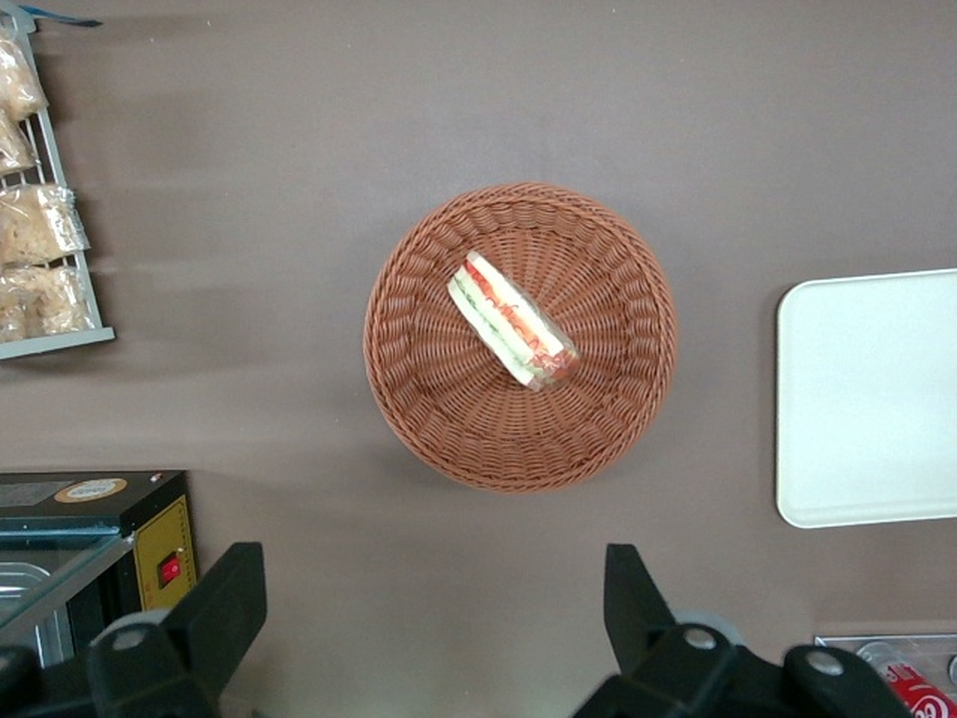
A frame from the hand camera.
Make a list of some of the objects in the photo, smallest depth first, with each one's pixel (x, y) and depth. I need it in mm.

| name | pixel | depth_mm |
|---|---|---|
| plastic bread bag | [527, 343] | 485 |
| plastic bread bag | [39, 225] | 543 |
| plastic bread bag | [15, 301] | 545 |
| plastic bread bag | [57, 305] | 555 |
| gray wire rack | [38, 129] | 561 |
| brown wicker basket | [435, 385] | 596 |
| white tray | [868, 367] | 596 |

